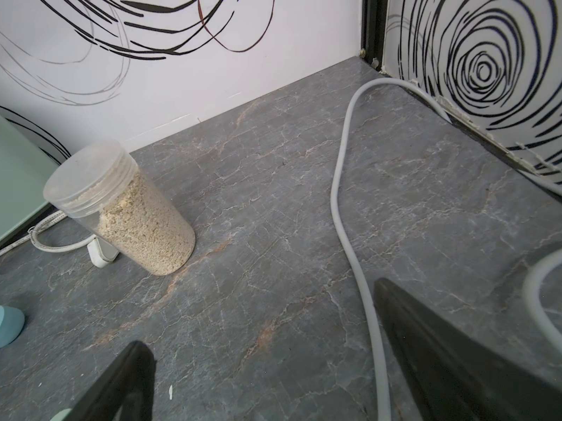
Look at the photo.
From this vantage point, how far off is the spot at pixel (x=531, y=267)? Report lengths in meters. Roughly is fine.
Around 0.22 meters.
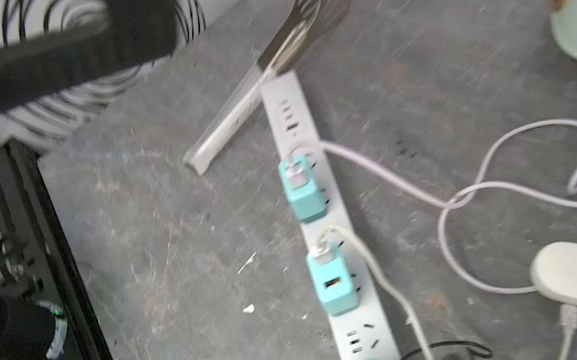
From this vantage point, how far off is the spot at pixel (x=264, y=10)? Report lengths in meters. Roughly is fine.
Around 0.60 meters.
